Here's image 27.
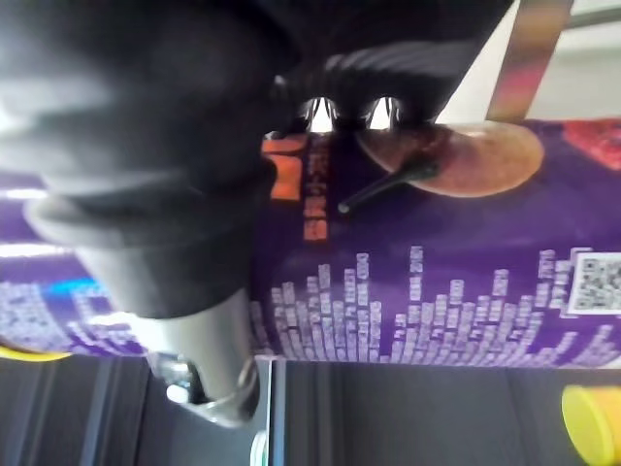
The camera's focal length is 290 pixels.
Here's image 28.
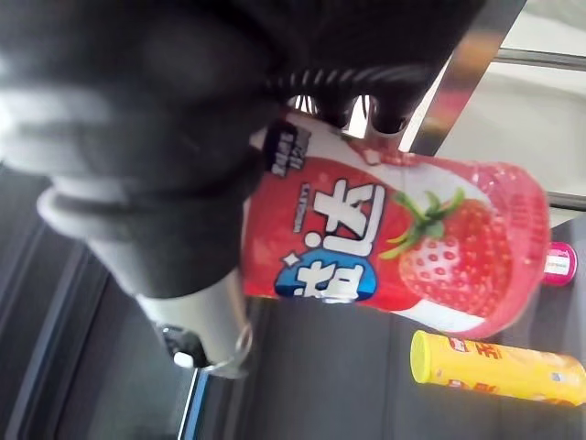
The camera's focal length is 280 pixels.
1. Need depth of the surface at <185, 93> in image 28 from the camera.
4.2 centimeters.
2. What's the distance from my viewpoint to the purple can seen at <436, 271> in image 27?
6.8 centimeters.
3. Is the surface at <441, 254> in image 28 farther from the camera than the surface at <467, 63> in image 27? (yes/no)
Yes.
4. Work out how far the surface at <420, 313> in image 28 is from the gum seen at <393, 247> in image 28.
2.8 centimeters.
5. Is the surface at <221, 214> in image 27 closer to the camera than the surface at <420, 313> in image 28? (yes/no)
Yes.
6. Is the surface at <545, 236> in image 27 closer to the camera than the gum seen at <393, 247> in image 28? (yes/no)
Yes.
